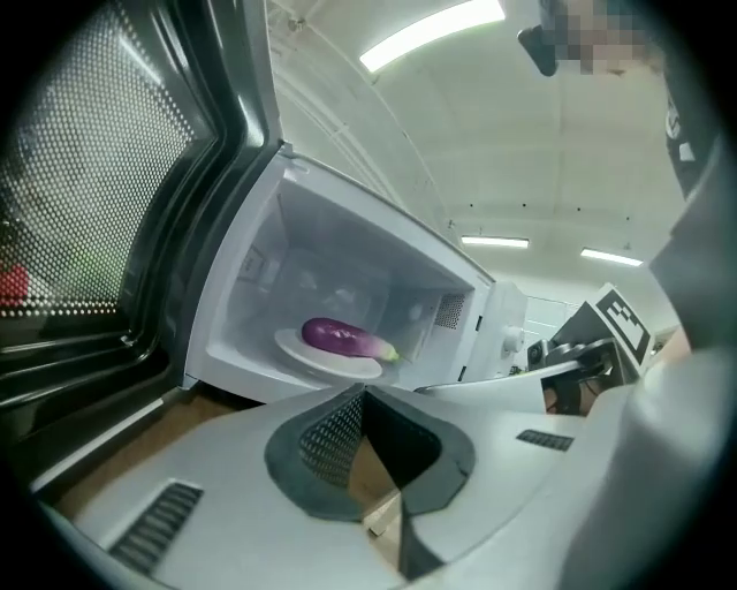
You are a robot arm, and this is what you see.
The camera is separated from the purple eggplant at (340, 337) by 237 millimeters.
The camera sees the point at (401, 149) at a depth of 2148 millimeters.
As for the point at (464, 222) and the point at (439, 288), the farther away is the point at (464, 222).
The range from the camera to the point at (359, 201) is 163 millimeters.
